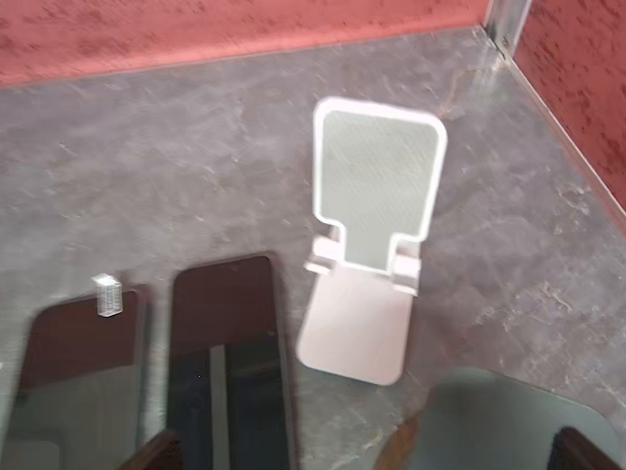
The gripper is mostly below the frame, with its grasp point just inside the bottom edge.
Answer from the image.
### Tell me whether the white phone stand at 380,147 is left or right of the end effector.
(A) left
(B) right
B

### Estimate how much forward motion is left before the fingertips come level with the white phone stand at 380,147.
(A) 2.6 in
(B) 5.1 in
B

